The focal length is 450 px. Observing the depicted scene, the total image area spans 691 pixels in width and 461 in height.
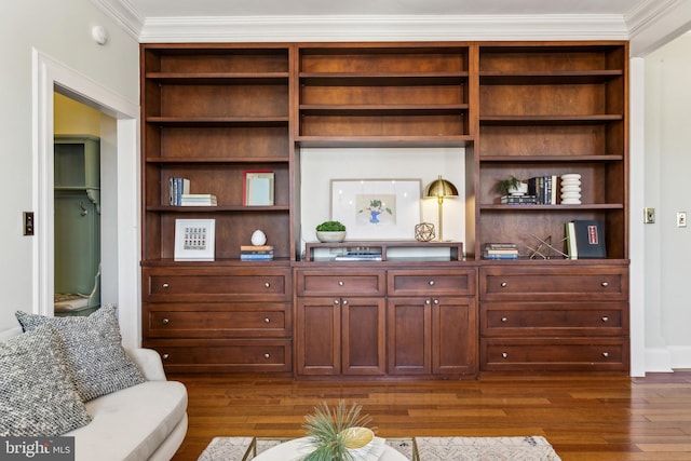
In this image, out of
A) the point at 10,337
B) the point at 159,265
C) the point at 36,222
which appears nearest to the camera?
the point at 10,337

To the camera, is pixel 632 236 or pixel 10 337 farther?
pixel 632 236

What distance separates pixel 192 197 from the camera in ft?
11.8

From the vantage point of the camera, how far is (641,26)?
11.0 feet

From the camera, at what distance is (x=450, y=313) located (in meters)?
3.40

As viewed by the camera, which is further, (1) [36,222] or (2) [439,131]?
(2) [439,131]

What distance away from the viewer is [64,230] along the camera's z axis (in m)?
4.00

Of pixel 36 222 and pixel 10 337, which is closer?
pixel 10 337

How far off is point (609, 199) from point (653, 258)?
1.96 ft

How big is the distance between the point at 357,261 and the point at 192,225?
146cm

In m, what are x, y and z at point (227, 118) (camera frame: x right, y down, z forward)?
(-0.93, -0.89, 3.55)

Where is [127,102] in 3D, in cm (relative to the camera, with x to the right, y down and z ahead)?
(-162, -96, 336)

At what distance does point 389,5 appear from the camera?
330 centimetres

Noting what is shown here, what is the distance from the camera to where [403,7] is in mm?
3314

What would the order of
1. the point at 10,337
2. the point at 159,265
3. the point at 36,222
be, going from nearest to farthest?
the point at 10,337 < the point at 36,222 < the point at 159,265

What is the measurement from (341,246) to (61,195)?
2.59 meters

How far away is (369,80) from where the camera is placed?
3650mm

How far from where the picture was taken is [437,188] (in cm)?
361

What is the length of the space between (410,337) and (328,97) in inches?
81.8

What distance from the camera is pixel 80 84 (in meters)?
2.75

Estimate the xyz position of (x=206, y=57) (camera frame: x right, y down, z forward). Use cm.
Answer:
(-117, -146, 380)

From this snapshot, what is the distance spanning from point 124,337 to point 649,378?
404 cm

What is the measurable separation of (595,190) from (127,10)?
3935 mm
